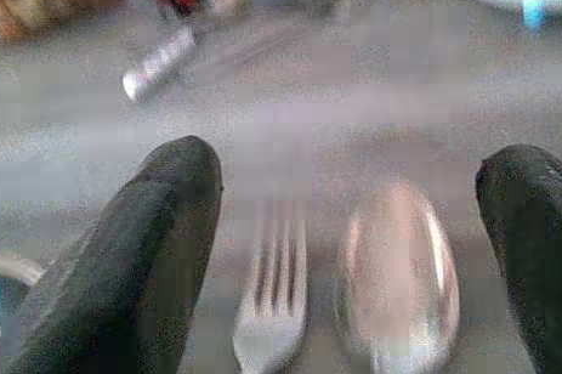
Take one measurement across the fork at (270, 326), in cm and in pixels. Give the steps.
Real size ≈ 2.4 cm
Edge pixels: (234, 321), (304, 332)
Size in the image = √((304 - 234)² + (332 - 321)²) = 71 px
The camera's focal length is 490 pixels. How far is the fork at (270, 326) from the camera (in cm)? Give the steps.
Depth = focal length × real size / size in the image = 490 × 2.4 / 71 = 16.6 cm
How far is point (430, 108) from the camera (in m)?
0.262
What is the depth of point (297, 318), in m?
0.163
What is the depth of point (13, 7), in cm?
40.9
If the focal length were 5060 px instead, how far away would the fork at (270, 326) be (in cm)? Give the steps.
Depth = focal length × real size / size in the image = 5060 × 2.4 / 71 = 171.0 cm
